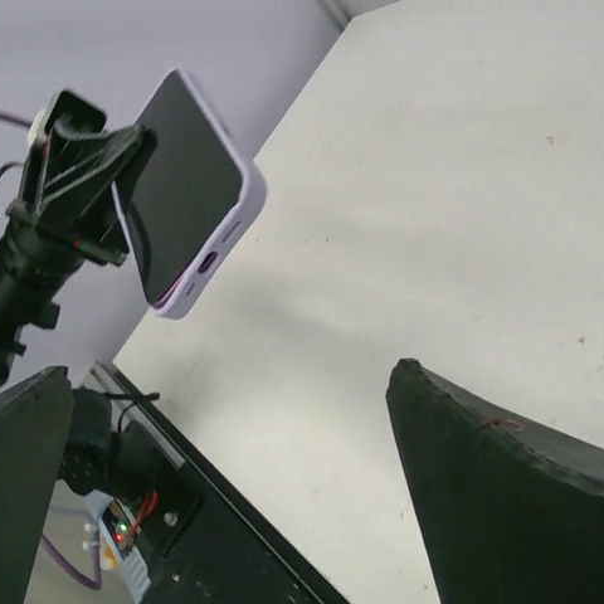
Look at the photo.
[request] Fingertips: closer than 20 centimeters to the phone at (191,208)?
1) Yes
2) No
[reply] 1
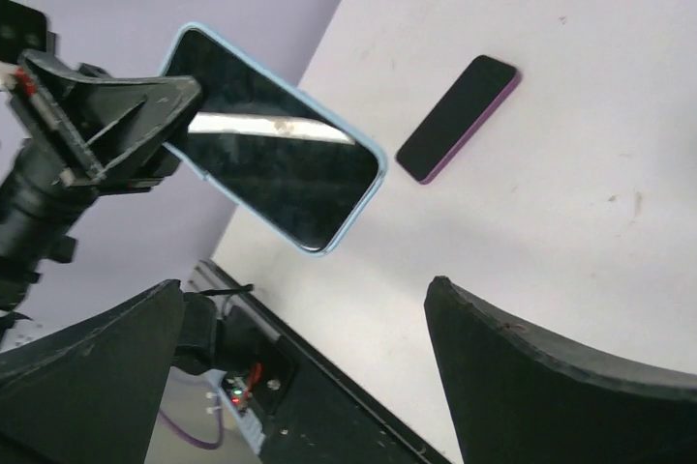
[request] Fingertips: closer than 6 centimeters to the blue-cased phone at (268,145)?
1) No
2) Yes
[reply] 1
